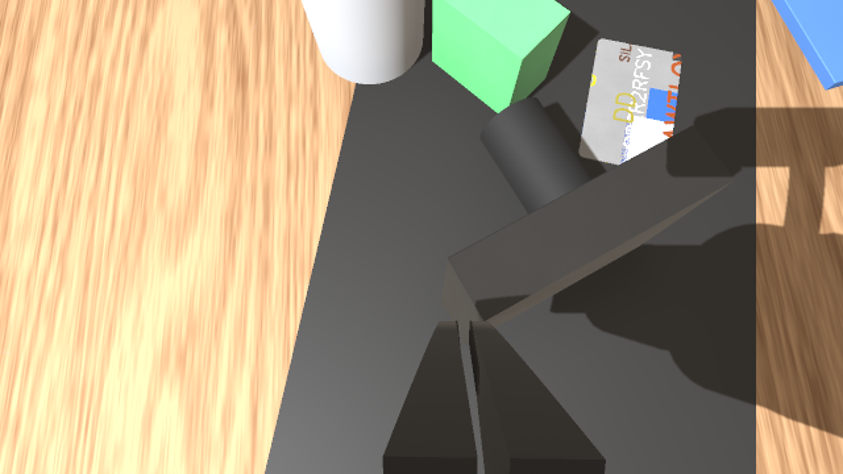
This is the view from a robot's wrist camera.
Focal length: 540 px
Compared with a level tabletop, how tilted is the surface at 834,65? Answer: 1°
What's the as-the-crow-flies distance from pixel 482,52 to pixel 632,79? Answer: 110 mm
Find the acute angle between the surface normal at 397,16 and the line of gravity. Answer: 89°
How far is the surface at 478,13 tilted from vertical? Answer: 90°
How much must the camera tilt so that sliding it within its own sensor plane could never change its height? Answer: 16°
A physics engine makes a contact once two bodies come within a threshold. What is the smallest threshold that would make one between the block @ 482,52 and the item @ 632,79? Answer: 28 mm
